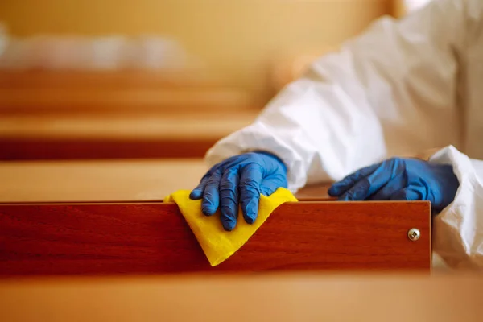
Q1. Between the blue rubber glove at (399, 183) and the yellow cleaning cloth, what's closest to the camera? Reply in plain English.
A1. Between the yellow cleaning cloth and the blue rubber glove at (399, 183), the nearer to the camera turns out to be the yellow cleaning cloth.

